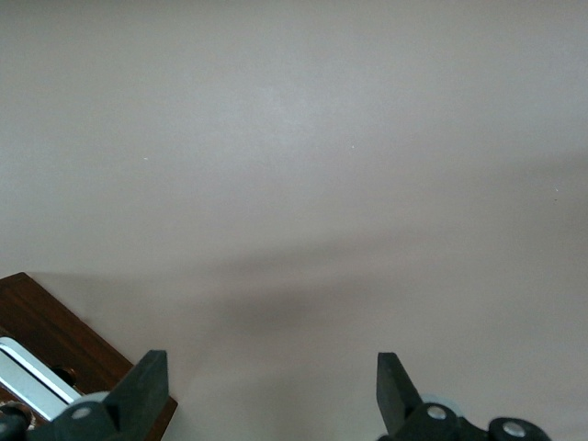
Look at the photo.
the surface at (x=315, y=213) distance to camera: 23 inches.
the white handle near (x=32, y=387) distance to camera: 18 inches.
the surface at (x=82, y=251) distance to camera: 24 inches.
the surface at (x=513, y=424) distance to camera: 4 inches.
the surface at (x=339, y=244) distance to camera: 24 inches.
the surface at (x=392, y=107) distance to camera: 22 inches.
